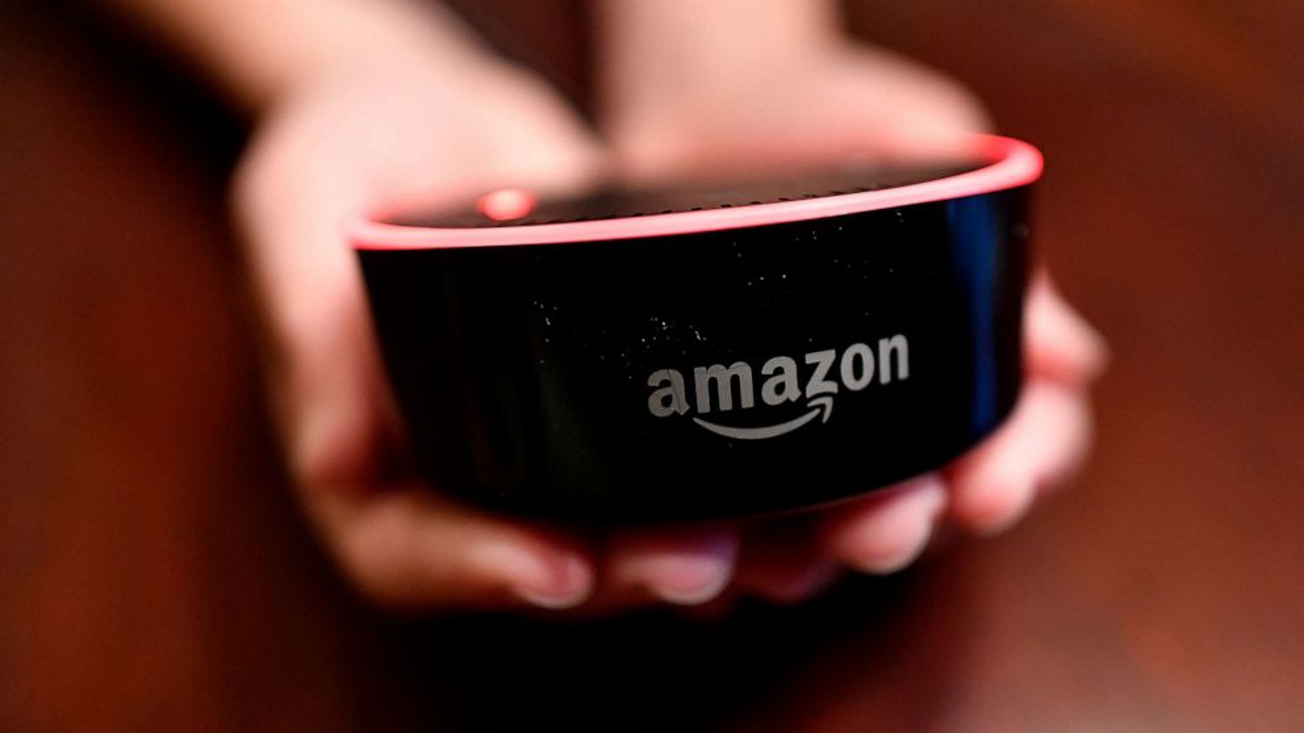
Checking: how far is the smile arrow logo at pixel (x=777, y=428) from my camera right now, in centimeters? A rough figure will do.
About 18 centimeters.
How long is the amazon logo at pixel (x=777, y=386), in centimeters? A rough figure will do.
That's around 3 centimeters.
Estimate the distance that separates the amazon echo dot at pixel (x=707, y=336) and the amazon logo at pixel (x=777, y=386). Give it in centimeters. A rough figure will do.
Estimated: 1 centimeter.
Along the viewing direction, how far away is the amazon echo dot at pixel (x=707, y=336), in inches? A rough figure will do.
Approximately 7 inches.
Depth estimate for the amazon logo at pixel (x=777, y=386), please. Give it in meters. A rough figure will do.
It's about 0.18 meters away.
